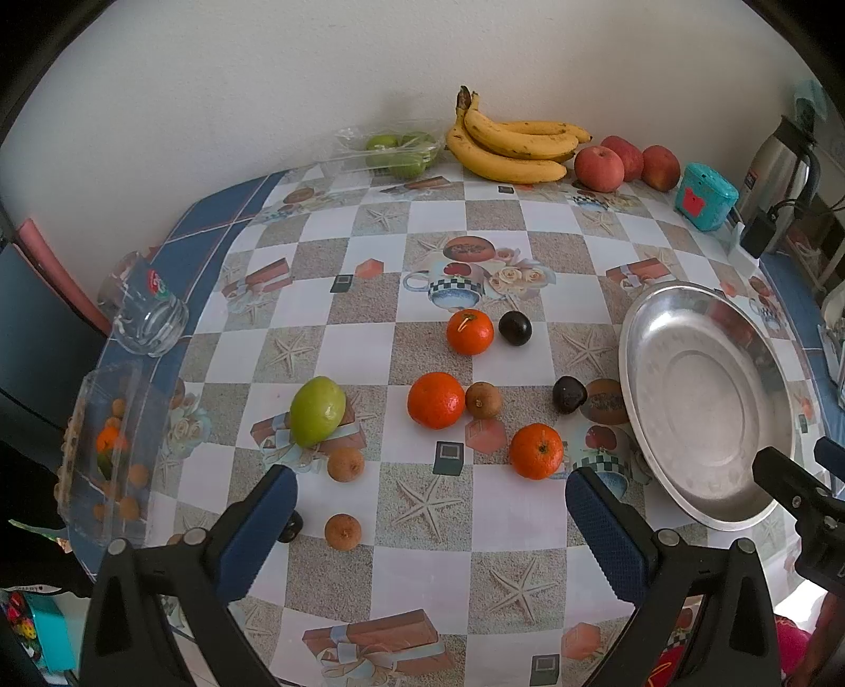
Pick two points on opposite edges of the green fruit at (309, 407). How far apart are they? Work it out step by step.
Actual size ≈ 3.9 cm
Edges: (296, 393), (333, 431)
Size in pixels = √((333 − 296)² + (431 − 393)²) = 53 px
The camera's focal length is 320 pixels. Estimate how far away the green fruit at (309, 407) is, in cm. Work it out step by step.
Distance from the camera = focal length × actual size / size in pixels = 320 × 3.9 / 53 = 23.5 cm
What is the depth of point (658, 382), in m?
0.234
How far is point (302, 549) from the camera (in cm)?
20.2
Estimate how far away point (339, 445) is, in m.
0.238
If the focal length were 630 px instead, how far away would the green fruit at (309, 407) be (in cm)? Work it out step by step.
Distance from the camera = focal length × actual size / size in pixels = 630 × 3.9 / 53 = 46.4 cm
